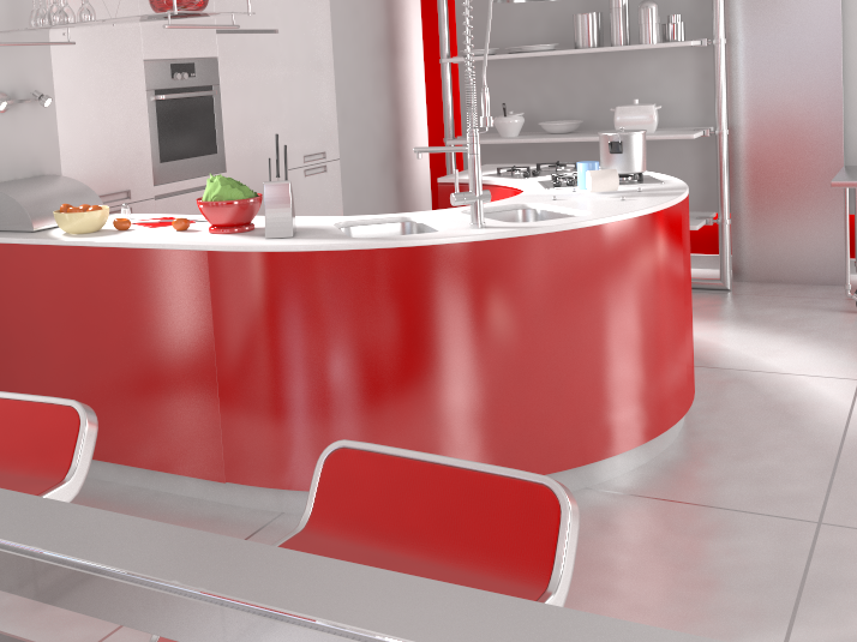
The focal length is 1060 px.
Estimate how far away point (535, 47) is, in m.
6.378
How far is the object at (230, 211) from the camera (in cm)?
366.2
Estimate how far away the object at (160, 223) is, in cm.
400.0
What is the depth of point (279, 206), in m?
3.430
